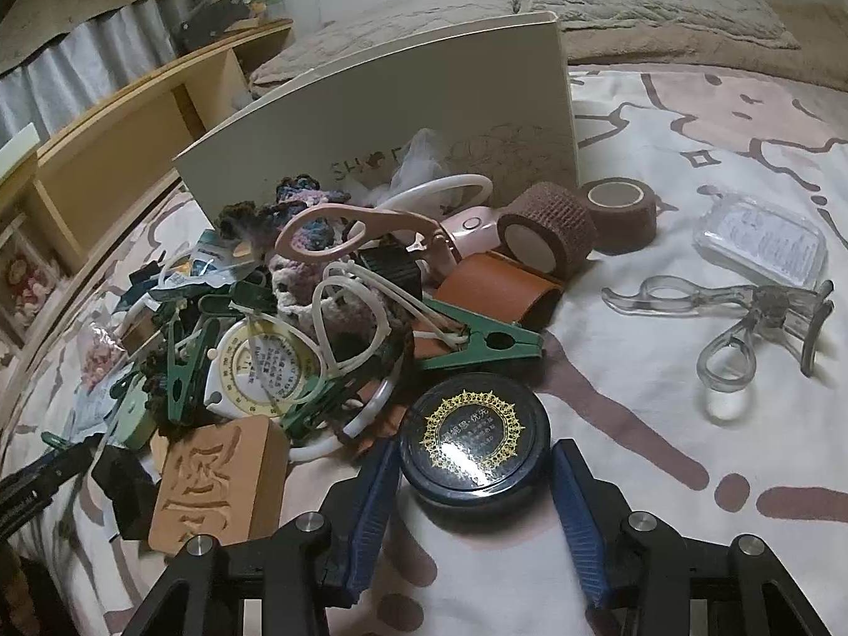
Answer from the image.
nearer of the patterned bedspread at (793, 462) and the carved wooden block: The patterned bedspread.
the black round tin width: 0.044 meters.
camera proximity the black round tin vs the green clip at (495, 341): The black round tin.
